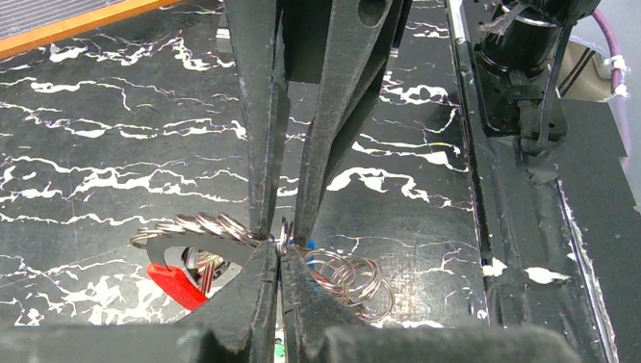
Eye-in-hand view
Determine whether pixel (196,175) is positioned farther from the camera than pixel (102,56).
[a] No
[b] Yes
a
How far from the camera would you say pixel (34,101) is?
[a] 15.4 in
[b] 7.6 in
a
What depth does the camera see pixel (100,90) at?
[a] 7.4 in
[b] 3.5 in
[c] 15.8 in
c
